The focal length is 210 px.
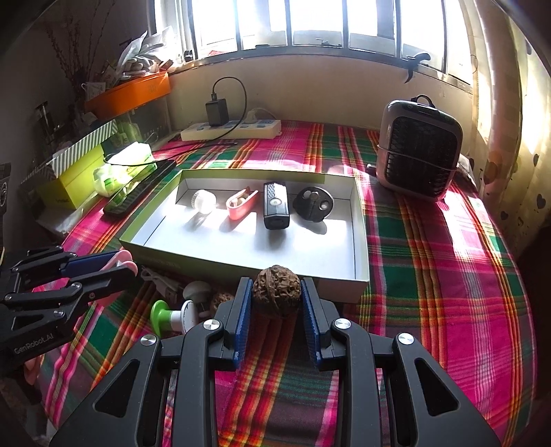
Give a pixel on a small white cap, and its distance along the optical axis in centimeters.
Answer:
[197, 291], 16.1 centimeters

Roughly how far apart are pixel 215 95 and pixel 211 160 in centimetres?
20.8

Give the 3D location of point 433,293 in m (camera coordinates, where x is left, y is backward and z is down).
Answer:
(-0.156, -0.158, 0.062)

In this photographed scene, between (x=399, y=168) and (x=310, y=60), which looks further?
(x=310, y=60)

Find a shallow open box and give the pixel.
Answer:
(362, 241)

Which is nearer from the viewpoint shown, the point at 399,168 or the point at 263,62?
the point at 399,168

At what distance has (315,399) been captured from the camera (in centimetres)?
11.3

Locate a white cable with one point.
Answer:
(162, 280)

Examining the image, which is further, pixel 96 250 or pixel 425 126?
pixel 96 250

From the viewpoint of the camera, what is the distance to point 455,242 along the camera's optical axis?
19.7 centimetres

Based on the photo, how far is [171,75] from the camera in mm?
470

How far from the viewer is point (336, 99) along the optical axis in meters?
0.455

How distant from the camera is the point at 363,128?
483 mm

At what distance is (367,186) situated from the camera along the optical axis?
0.285 metres

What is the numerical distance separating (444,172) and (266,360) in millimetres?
296

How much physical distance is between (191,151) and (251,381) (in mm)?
414

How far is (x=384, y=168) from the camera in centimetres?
25.5

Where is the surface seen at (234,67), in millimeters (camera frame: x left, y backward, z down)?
(108, -446, -446)

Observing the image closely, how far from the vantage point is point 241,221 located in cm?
24.5

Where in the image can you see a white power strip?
(231, 131)

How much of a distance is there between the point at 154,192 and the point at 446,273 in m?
0.433

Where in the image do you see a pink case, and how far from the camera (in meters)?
(241, 205), 0.239 meters

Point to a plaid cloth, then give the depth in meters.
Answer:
(430, 248), 0.196 meters
